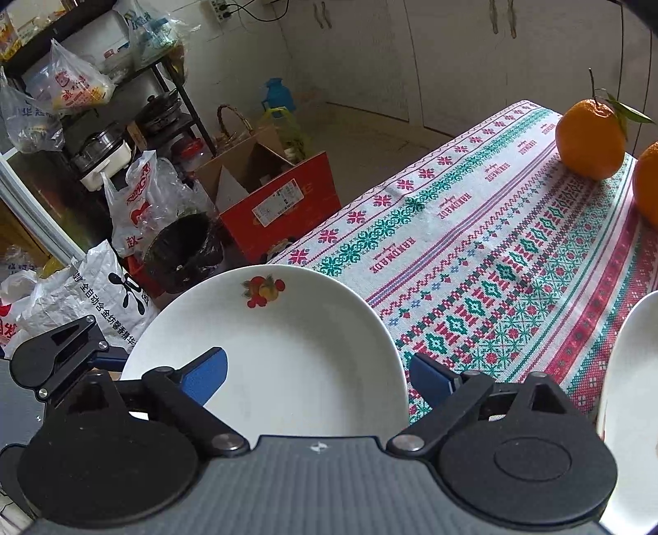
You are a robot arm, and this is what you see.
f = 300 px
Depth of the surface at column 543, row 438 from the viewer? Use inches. 1.9
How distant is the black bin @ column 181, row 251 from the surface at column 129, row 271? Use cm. 26.1
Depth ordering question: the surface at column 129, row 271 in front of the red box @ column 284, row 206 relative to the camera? no
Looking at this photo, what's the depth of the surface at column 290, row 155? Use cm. 112.2
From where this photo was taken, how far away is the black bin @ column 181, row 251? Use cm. 91.6
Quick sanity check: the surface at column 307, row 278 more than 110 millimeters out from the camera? yes
